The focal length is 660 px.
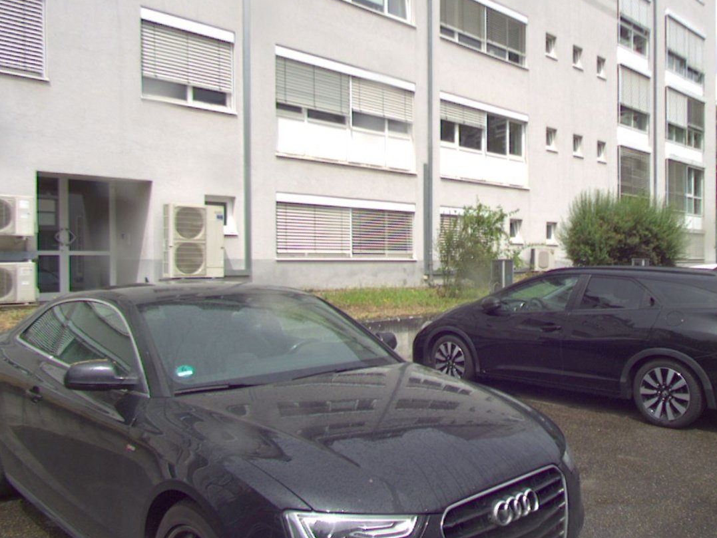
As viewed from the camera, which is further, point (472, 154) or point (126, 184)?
point (472, 154)

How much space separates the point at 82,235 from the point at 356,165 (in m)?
6.24

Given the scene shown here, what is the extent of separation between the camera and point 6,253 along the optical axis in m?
11.2

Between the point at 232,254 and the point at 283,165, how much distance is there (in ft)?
7.32

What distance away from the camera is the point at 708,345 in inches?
216

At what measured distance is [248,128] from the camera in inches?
548

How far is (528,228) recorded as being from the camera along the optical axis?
67.2ft

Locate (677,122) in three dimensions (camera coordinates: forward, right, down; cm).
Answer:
(2809, 1417, -633)

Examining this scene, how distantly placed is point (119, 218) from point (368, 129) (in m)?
6.27

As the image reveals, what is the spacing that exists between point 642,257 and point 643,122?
12.7 metres

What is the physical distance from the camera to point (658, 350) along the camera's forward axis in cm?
578

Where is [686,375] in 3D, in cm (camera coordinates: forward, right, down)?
(562, 291, 93)

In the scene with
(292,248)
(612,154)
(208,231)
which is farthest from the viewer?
(612,154)

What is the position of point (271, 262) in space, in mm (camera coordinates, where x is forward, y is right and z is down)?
(14334, -1793, -134)

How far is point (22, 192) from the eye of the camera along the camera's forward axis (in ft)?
37.2

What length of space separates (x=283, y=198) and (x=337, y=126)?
236cm

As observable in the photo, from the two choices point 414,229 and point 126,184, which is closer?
point 126,184

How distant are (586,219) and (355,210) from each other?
5.91 meters

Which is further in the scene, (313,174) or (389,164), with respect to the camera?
(389,164)

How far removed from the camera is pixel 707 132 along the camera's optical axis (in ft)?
99.9

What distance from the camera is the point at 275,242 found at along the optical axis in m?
14.4

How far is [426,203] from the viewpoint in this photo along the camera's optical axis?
17.4m

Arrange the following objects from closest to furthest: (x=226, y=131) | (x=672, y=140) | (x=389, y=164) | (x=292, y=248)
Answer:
(x=226, y=131) < (x=292, y=248) < (x=389, y=164) < (x=672, y=140)
